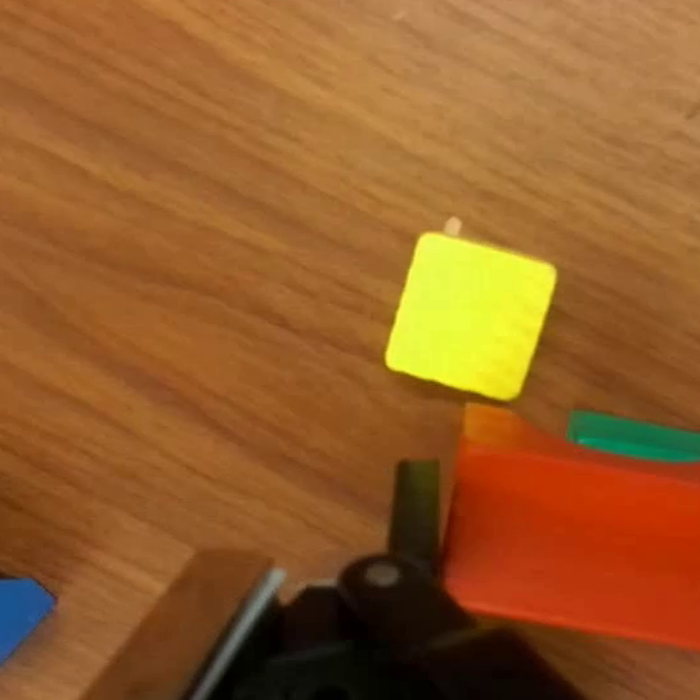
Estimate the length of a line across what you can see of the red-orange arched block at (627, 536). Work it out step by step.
Physical size ≈ 3.0 cm
Opposite edges: (610, 633), (641, 459)
Size in the image = sqrt((641 - 610)^2 + (633 - 459)^2) = 177 px
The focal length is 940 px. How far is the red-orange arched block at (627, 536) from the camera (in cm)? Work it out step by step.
Depth = focal length * physical size / size in the image = 940 * 3.0 / 177 = 15.9 cm
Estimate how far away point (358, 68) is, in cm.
21.6
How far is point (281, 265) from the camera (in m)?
0.224
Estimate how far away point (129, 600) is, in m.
0.240
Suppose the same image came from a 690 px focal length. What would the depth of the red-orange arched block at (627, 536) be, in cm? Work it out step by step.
Depth = focal length * physical size / size in the image = 690 * 3.0 / 177 = 11.7 cm
